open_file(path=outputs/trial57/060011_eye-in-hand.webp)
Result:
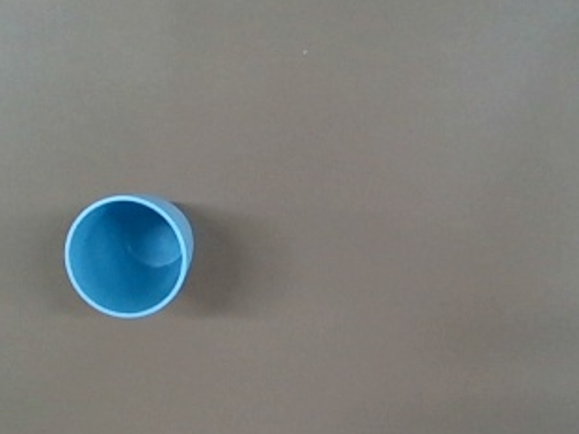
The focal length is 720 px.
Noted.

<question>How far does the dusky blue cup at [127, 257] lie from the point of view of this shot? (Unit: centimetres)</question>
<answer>54.7</answer>
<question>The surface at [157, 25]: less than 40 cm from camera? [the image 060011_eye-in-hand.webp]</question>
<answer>no</answer>
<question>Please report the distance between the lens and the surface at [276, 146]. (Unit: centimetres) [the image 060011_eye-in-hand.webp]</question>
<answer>55.4</answer>
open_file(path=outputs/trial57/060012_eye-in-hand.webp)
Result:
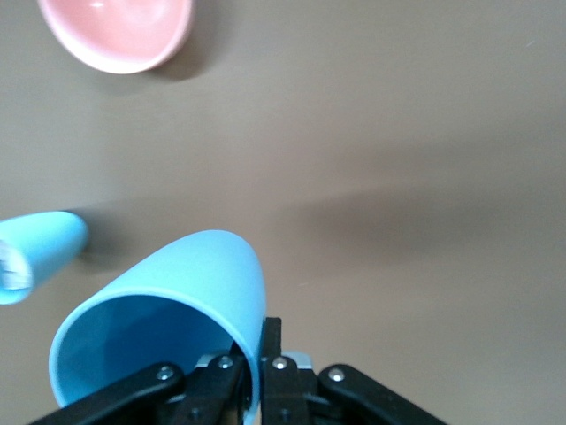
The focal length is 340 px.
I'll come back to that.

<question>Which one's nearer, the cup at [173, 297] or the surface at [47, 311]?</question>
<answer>cup at [173, 297]</answer>
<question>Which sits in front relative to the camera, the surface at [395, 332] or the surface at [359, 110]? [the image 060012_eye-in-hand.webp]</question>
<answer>surface at [359, 110]</answer>
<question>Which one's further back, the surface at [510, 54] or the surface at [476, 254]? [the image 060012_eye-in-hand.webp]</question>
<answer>surface at [476, 254]</answer>
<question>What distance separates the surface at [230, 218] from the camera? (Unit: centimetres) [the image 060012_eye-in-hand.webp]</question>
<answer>40.0</answer>
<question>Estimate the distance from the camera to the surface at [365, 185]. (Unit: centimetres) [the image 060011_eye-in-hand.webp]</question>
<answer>55.6</answer>
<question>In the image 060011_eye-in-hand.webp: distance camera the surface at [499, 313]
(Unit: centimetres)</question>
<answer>56.5</answer>
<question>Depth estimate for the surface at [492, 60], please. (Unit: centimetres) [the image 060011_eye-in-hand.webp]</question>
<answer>54.5</answer>
